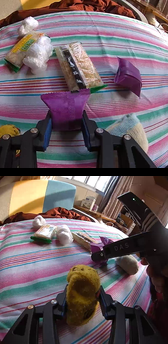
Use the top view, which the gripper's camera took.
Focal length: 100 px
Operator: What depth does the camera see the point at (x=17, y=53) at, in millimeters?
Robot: It's about 148 mm away.
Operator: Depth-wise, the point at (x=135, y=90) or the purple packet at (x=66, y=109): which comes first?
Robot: Should be the purple packet at (x=66, y=109).
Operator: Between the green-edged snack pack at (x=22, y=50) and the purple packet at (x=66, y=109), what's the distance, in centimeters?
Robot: ~15.0 cm
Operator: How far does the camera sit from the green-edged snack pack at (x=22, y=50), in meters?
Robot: Approximately 0.151 m.
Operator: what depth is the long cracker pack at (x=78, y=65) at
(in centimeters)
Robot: Around 14.6 cm.
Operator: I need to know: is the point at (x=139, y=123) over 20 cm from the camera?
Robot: no
